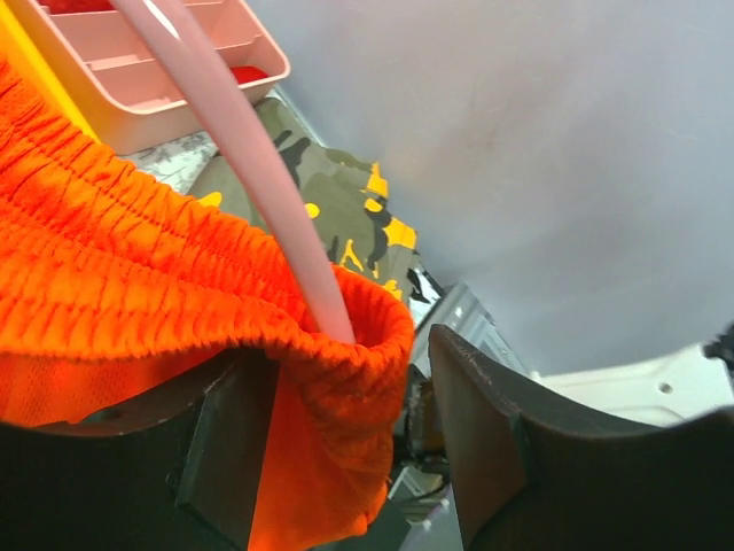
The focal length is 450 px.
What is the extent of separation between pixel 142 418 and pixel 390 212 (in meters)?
0.583

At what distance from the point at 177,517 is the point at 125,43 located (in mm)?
560

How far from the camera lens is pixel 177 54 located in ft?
0.223

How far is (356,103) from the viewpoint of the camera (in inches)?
25.11

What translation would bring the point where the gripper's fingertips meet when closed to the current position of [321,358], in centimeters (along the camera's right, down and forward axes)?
(-0.7, 0.0, -4.7)

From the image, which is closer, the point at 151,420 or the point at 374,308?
the point at 151,420

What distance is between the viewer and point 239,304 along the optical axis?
0.120 m

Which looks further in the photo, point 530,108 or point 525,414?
point 530,108

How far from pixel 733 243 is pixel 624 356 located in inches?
8.15

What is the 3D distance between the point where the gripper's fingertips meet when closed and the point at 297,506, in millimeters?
62

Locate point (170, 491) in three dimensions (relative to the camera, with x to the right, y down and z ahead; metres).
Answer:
(-0.028, 0.031, 0.066)

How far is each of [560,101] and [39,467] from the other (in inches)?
22.33

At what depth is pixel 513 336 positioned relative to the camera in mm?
718

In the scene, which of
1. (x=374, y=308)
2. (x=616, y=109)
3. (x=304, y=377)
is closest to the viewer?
(x=304, y=377)

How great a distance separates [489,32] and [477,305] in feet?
1.279

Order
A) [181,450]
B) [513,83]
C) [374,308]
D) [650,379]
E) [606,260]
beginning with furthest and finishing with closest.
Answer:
[606,260]
[513,83]
[650,379]
[374,308]
[181,450]

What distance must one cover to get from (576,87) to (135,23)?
52.7 cm

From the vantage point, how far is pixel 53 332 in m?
0.111

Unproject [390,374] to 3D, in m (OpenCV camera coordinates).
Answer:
(0.008, 0.024, 0.112)

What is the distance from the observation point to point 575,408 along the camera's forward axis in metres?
0.080

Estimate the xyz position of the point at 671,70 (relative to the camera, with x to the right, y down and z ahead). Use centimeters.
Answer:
(30.6, -20.4, 43.4)

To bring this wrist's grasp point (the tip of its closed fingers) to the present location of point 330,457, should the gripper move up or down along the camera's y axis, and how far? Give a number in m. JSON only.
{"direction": "down", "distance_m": 0.035}

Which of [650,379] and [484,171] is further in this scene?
[484,171]

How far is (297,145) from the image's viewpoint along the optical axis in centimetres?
56.1

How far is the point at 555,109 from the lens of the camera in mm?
507

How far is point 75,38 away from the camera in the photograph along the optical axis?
438 mm

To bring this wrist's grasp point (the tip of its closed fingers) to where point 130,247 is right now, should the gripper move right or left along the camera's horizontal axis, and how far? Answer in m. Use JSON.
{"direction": "left", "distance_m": 0.066}
